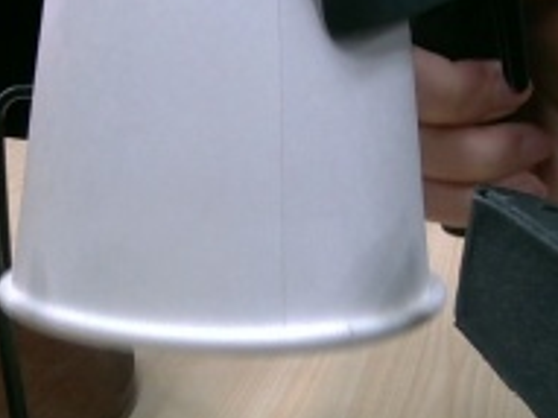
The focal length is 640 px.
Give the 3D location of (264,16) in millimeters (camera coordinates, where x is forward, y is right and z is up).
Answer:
(97, -3, 30)

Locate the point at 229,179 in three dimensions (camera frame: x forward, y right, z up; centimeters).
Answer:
(9.9, -0.8, 0.5)

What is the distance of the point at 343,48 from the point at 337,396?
22.0 cm

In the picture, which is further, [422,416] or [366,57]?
[422,416]

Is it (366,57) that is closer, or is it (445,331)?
(366,57)

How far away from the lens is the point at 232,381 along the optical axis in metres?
0.297

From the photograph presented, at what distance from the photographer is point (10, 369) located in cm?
21.9

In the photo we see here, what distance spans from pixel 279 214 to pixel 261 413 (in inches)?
7.78

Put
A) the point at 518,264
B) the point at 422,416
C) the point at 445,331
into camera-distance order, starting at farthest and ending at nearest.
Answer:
the point at 445,331 → the point at 422,416 → the point at 518,264

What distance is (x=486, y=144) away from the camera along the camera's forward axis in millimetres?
186

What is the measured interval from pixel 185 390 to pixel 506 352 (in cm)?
21.3

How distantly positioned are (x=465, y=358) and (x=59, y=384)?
19.4 cm

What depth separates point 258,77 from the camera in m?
0.098

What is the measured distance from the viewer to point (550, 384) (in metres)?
0.088

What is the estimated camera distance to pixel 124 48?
3.84 inches

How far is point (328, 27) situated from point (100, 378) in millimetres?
216

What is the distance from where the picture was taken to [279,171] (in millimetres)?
100

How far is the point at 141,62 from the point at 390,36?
42mm

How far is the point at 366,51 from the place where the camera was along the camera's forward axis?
0.106m

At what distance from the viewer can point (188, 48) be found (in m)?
0.096

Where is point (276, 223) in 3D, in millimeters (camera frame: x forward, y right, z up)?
(100, -1, -2)

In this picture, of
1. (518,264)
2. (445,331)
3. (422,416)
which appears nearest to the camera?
(518,264)
